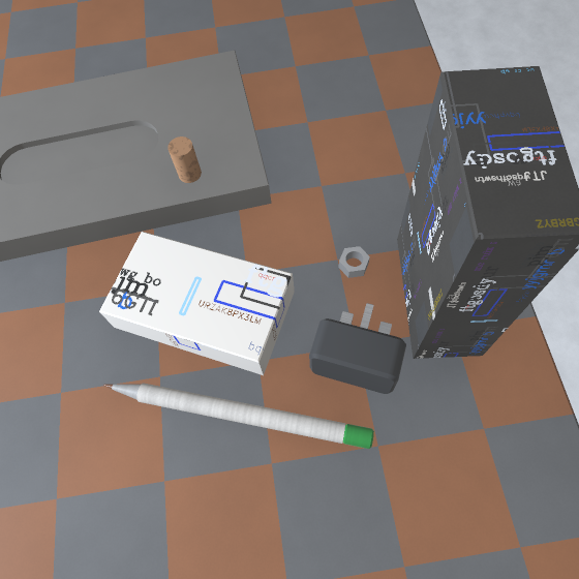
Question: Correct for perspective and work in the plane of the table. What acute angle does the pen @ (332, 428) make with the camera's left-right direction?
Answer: about 12°

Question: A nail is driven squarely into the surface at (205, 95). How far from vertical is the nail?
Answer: about 0°

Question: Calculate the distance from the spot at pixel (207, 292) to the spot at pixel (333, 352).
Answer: about 8cm

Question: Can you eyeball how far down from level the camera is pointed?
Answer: about 64°

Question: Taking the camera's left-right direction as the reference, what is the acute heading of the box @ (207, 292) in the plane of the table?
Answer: about 19°

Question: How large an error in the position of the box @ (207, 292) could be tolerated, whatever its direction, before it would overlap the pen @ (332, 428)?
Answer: about 2cm

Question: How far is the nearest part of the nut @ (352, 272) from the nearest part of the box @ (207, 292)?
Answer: about 3cm

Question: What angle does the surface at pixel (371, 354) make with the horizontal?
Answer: about 0°

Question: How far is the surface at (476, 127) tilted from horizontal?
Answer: about 0°

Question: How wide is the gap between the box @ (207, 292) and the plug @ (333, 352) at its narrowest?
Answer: about 2cm

